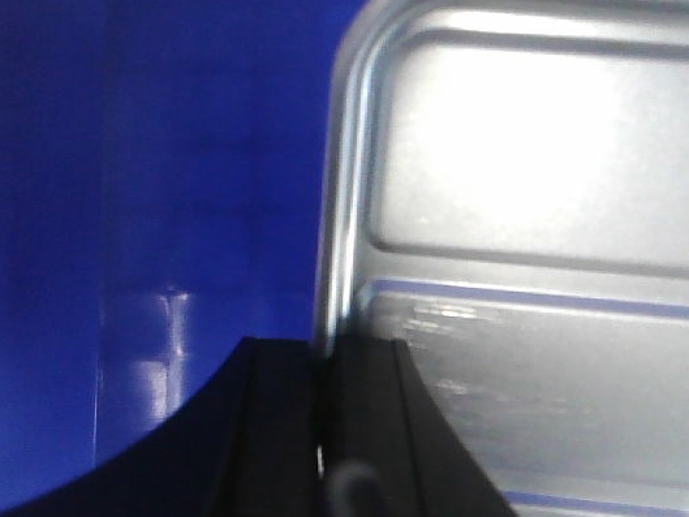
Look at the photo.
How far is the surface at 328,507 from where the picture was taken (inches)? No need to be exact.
3 inches
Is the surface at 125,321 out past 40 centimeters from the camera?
no
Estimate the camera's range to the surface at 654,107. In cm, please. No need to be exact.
11 centimeters
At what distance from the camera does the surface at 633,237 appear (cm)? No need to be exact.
12 centimeters
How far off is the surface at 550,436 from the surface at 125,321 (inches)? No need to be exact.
6 inches
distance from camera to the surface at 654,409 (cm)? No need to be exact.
14 centimeters
